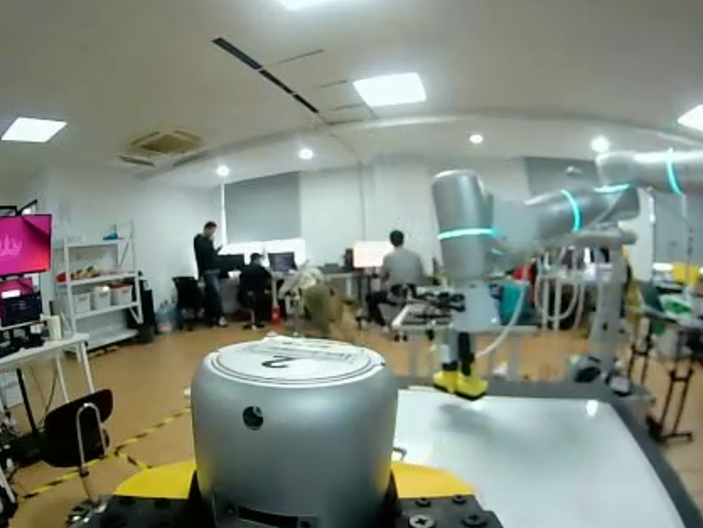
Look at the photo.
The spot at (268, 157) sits 4.85 m from the camera.
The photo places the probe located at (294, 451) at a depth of 0.06 m.
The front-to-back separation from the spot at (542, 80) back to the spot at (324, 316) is 1.19 m.
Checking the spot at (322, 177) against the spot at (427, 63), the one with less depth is the spot at (427, 63).
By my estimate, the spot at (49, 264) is 1.59 m from the camera.
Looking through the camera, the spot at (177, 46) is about 1.97 m away.
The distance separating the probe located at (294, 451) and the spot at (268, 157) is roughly 5.17 m.
